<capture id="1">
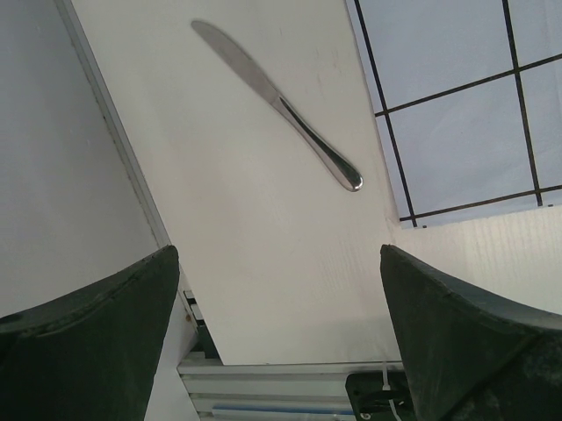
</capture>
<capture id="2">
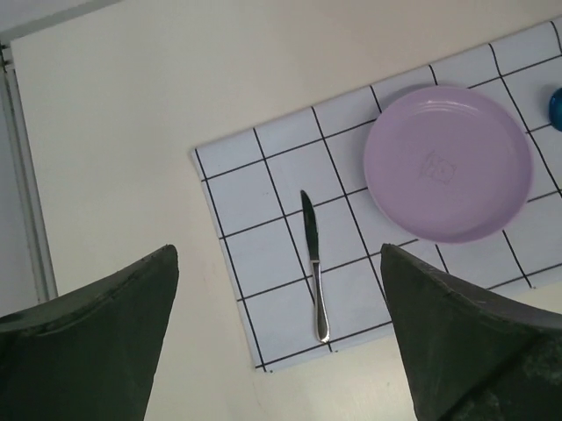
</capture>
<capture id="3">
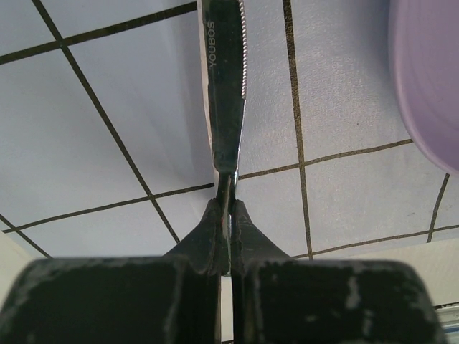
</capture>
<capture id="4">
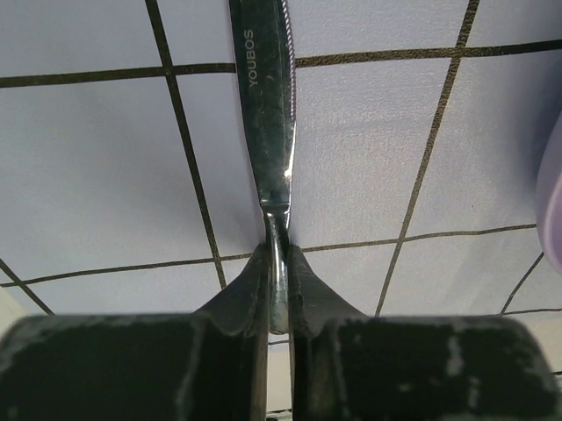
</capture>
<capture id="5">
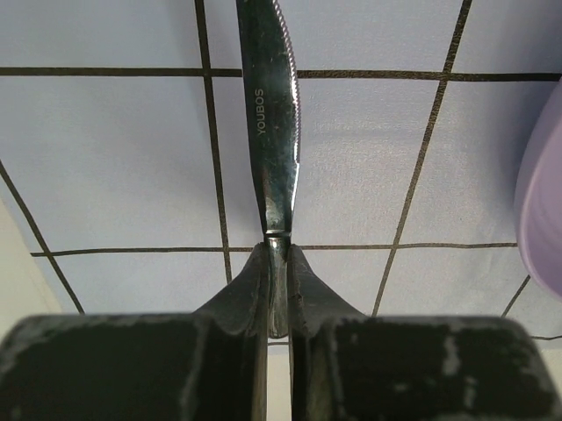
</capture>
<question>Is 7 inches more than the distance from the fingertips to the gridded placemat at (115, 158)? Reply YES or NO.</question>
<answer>YES.</answer>
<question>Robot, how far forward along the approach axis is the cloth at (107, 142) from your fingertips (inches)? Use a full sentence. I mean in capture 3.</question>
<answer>Along where the gripper points, the separation between its tips and the cloth at (107, 142) is 0.5 inches.</answer>
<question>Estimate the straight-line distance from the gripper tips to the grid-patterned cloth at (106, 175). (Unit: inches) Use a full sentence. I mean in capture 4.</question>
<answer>The distance from the fingertips to the grid-patterned cloth at (106, 175) is 2.9 inches.</answer>
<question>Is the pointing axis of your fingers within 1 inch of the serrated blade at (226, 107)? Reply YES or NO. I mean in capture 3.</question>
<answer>NO.</answer>
